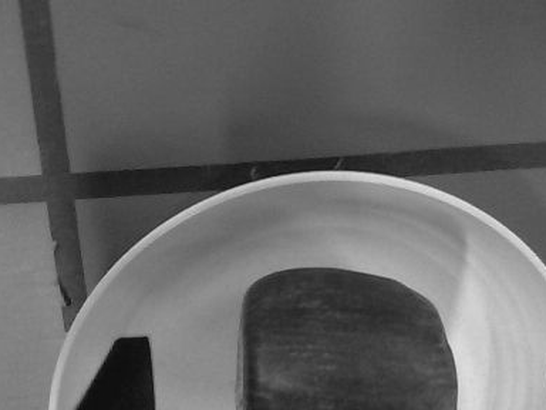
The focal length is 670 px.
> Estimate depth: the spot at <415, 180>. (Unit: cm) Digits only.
24.5
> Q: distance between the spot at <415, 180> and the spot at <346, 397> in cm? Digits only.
9.4
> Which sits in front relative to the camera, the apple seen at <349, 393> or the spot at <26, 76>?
apple seen at <349, 393>
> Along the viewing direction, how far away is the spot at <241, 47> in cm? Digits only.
23.0
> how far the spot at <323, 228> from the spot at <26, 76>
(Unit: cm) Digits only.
11.6
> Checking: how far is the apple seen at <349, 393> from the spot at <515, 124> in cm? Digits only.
12.0
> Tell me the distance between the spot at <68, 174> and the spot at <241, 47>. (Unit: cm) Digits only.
7.7
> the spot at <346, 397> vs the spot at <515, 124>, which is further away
spot at <515, 124>
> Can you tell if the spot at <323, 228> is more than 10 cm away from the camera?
Yes
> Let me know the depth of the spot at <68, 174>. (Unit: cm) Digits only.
24.2
